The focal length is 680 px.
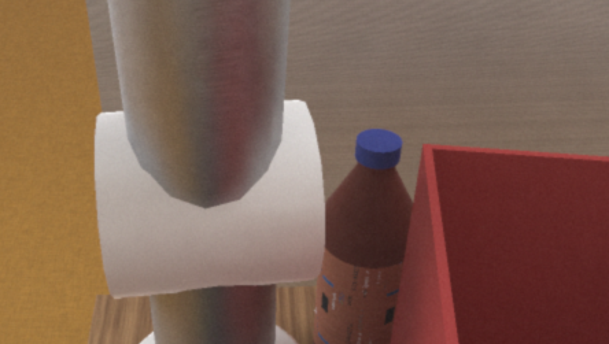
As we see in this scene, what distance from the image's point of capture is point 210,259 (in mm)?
360

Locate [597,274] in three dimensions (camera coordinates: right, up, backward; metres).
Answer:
(0.189, -0.067, -0.461)

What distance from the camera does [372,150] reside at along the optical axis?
17.59 inches

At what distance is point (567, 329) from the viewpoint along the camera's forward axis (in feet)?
1.61

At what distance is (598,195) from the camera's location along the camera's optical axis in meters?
0.43

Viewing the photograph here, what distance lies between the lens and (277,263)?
37.3 centimetres

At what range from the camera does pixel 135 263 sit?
35.2 centimetres

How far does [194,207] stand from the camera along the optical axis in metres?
0.35

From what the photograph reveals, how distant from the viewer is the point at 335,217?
1.556 feet

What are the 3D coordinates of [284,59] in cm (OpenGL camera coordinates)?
(-1.0, 5.4, -32.8)
